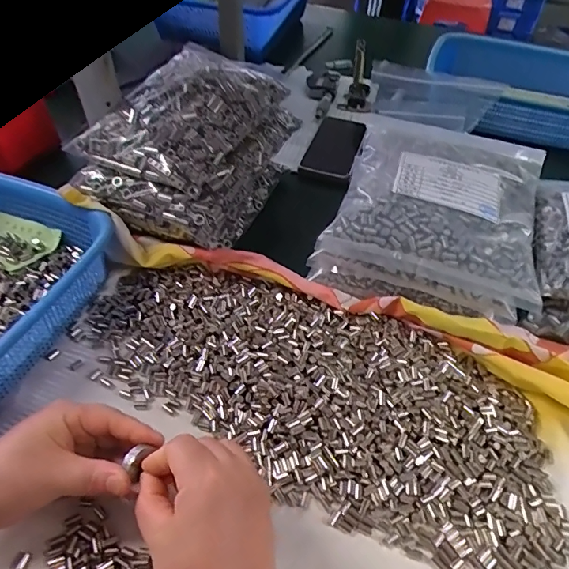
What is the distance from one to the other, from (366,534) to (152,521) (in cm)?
15.7

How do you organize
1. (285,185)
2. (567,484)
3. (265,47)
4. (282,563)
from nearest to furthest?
1. (282,563)
2. (567,484)
3. (285,185)
4. (265,47)

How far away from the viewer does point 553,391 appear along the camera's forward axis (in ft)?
1.249

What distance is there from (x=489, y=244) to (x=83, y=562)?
39.3cm

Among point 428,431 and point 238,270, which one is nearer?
point 428,431

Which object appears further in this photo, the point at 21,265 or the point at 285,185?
the point at 285,185

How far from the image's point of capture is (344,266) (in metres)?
0.429

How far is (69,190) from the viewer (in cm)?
42.1

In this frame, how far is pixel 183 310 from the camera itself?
1.393 ft

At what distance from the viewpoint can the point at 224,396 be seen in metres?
0.384

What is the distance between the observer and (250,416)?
0.367 meters

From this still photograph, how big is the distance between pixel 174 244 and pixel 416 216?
0.237 metres

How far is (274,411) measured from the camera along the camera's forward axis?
0.363m

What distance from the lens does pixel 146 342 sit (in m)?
0.415

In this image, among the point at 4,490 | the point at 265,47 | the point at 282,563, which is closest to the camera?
the point at 4,490

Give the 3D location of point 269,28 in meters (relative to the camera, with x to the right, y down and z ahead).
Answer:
(-0.027, -0.452, 0.796)

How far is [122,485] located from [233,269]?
22.5 centimetres

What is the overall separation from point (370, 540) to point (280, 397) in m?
0.120

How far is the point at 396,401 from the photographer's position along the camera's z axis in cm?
37.7

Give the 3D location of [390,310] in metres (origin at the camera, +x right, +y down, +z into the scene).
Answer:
(0.101, 0.025, 0.432)

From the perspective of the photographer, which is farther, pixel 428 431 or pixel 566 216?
pixel 566 216

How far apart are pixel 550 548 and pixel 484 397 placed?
0.114 meters

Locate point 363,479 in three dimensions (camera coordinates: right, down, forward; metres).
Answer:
(0.061, 0.149, 0.343)
